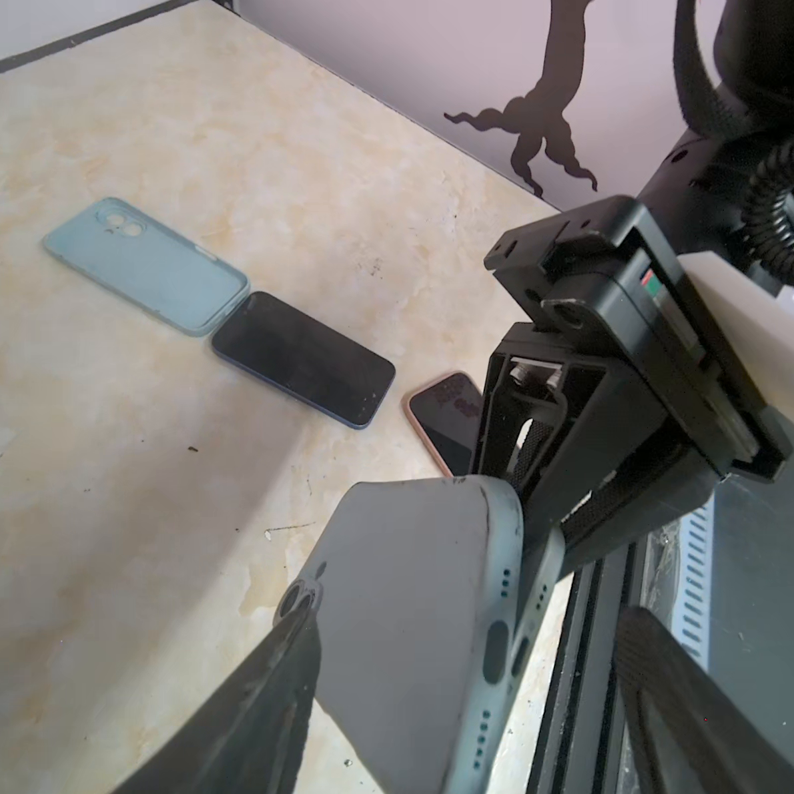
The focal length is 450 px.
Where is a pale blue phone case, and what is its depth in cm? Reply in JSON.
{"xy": [113, 243], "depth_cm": 39.4}
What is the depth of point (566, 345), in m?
0.134
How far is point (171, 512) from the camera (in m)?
0.312
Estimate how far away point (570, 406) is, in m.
0.121
